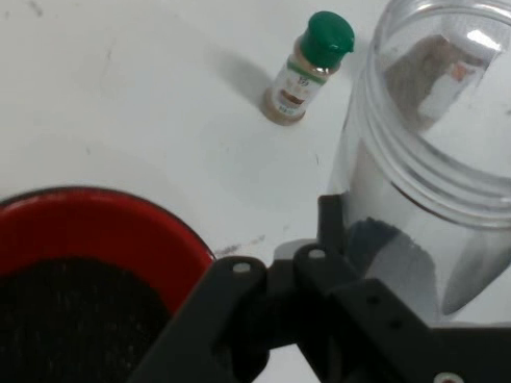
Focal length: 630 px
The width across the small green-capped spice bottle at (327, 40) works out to thirty-three millimetres.
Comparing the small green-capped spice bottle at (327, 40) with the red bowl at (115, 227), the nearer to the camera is the red bowl.
